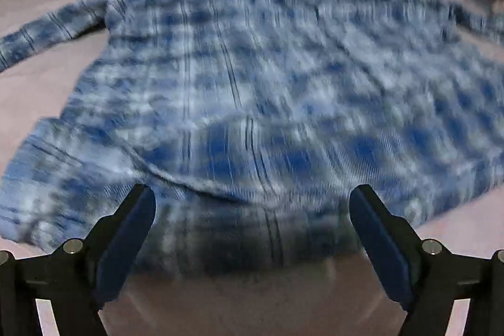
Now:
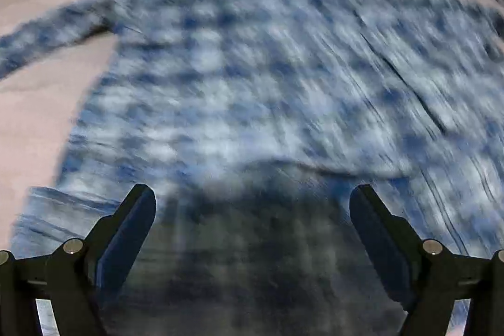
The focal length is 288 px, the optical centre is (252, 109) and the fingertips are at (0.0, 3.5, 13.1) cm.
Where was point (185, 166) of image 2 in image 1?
[159, 115]
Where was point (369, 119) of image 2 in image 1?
[314, 84]
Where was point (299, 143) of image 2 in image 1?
[252, 100]
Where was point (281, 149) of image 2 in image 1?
[237, 103]
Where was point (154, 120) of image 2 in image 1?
[136, 88]
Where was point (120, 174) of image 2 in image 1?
[107, 123]
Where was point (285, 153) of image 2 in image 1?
[240, 106]
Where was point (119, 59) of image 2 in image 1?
[110, 48]
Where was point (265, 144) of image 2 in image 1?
[225, 100]
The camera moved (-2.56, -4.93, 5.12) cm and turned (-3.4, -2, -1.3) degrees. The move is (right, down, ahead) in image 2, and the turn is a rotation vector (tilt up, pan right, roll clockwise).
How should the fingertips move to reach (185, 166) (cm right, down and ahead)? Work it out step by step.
In image 1: (159, 115)
Lens distortion: small
With the camera's turn undone = (159, 115) rotated by (3.4, 2, 1.3) degrees = (170, 96)
Parallax in y = 96 - 166 = -70 px
Pixels from centre = 96 - 109 = -13 px
Depth = (focal length * move down - pixels from centre * move ahead) / parallax = (288 * (-4.93) - (-13) * 5.12) / (-70) = (-1419.84 - (-66.56)) / (-70) = -1353.28 / (-70) = 19.3 cm
Right of the camera = (x - centre x) * depth / focal length = (185 - 252) * 19.3 / 288 = -4.5 cm
Down from the camera = (y - centre y) * depth / focal length = (166 - 109) * 19.3 / 288 = 3.8 cm
From the fingertips = (right, down, depth) - fingertips = (-4.5, 3.8, 19.3) - (0.0, 3.5, 13.1) = (-4.5, 0.3, 6.2) cm
If I closed now, would that point be between the fingertips? no
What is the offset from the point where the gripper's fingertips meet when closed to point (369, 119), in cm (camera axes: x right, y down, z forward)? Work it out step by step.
In image 1: (314, 84)
Lens distortion: small
With the camera's turn undone = (314, 84) rotated by (3.4, 2, 1.3) degrees = (326, 68)
Parallax in y = 68 - 119 = -51 px
Pixels from centre = 68 - 109 = -41 px
Depth = (focal length * move down - pixels from centre * move ahead) / parallax = (288 * (-4.93) - (-41) * 5.12) / (-51) = (-1419.84 - (-209.92)) / (-51) = -1209.92 / (-51) = 23.7 cm
Right of the camera: about 10.2 cm
Down from the camera: about 0.8 cm
From the fingertips = (right, down, depth) - fingertips = (10.2, 0.8, 23.7) - (0.0, 3.5, 13.1) = (10.2, -2.7, 10.6) cm
If I closed now, would that point be between the fingertips? no
